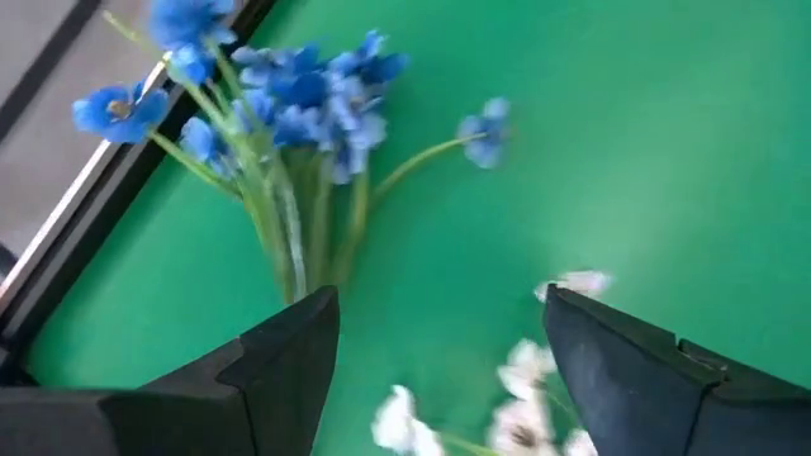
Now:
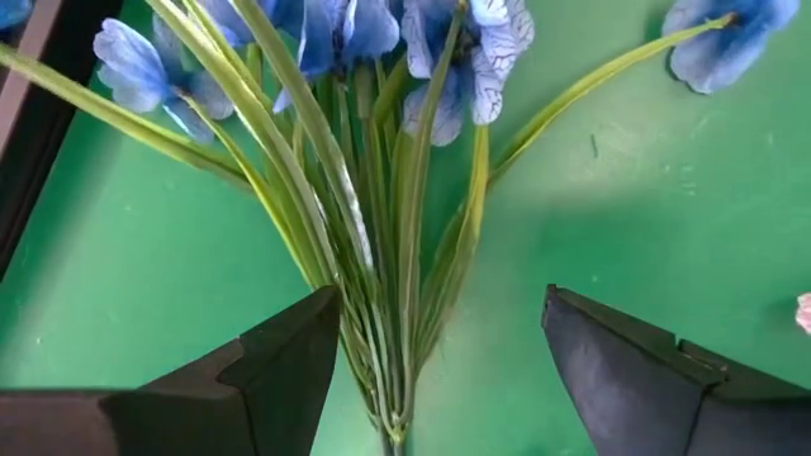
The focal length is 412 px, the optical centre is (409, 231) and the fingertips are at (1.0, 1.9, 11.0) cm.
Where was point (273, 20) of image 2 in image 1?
[265, 121]
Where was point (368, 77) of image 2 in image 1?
[306, 150]
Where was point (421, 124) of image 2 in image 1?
[328, 173]
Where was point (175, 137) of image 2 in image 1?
[212, 177]
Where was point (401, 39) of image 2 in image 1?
[319, 134]
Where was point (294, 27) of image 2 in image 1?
[273, 126]
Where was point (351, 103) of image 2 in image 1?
[298, 160]
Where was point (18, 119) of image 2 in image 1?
[134, 163]
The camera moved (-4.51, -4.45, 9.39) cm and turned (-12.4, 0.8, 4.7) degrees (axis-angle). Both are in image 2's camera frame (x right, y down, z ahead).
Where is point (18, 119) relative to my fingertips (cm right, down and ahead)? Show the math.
Match in image 1: (134, 163)
Lens distortion: small
With the camera's turn undone = (134, 163) rotated by (12.4, -0.8, -4.7) degrees = (101, 91)
Shift in x = 101 - 18 = 83 px
Pixels from centre = 101 - 409 = -308 px
Depth = (focal length × move right - pixels from centre × move ahead) / shift = (412 × (-4.51) - (-308) × 9.39) / 83 = (-1858.12 - (-2892.12)) / 83 = 1034 / 83 = 12.5 cm
Right of the camera = (x - centre x) × depth / focal length = (18 - 409) × 12.5 / 412 = -11.9 cm
Down from the camera = (y - centre y) × depth / focal length = (119 - 231) × 12.5 / 412 = -3.4 cm
From the fingertips = (right, down, depth) - fingertips = (-11.9, -3.4, 12.5) - (1.0, 1.9, 11.0) = (-12.9, -5.3, 1.5) cm
Between the fingers? no
